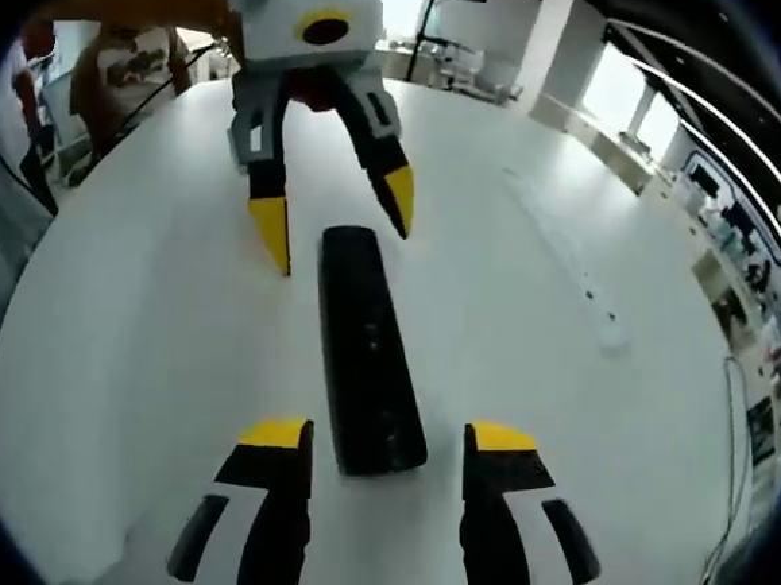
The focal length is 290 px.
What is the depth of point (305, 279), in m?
0.176
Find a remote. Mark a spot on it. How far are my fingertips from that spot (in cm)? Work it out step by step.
Where the fingertips would meet: pixel (409, 398), depth ≈ 12.8 cm
Remote: pixel (367, 341), depth ≈ 14.5 cm
Forward = object depth − fingertip depth = 14.5 − 12.8 = 1.7 cm
Right of the fingertips ≈ -2.0 cm
Down from the fingertips ≈ -2.5 cm
Total distance = √(forward² + right² + down²) = √(1.7² + (-2.0)² + (-2.5)²) = 3.6 cm
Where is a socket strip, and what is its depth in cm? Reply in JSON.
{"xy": [565, 262], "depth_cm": 24.4}
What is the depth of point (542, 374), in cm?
16.2
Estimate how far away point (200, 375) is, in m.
0.124
